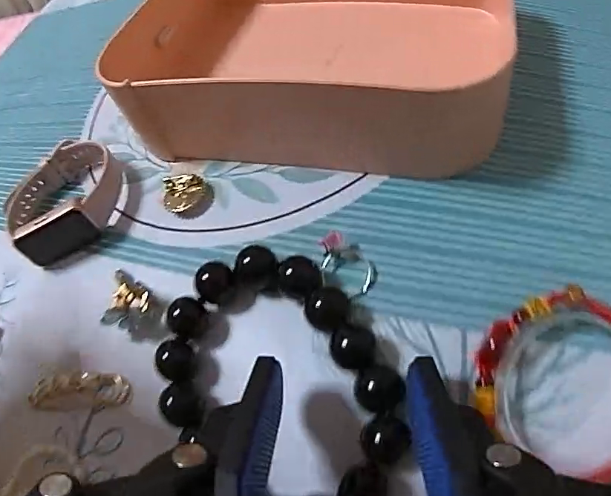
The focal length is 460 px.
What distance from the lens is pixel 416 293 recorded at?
14.7 cm

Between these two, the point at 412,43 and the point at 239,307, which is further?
the point at 412,43

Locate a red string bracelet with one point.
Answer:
[566,386]

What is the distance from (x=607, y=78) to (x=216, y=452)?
22.3cm

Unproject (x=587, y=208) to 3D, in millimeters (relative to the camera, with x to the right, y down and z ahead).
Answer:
(105, -15, 146)

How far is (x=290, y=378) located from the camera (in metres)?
0.14

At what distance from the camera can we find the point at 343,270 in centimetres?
15.7

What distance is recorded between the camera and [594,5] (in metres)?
0.20

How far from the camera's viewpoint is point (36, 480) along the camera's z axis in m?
0.14

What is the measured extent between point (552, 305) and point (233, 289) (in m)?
0.11

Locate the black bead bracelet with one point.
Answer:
(269, 334)

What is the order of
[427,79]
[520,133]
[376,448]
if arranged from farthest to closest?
[427,79] > [520,133] > [376,448]

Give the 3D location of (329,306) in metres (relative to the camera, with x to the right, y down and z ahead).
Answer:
(0.007, 0.018, 0.139)

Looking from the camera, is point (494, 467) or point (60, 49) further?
point (60, 49)

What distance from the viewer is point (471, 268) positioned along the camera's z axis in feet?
0.48

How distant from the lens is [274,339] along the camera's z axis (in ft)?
0.49

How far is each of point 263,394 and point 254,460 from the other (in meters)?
0.02

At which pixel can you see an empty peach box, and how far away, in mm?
(313, 67), 211 mm

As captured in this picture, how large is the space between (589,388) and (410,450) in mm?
60

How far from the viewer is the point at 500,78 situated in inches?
5.04

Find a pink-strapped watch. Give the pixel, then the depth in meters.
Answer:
(64, 204), 0.174 meters
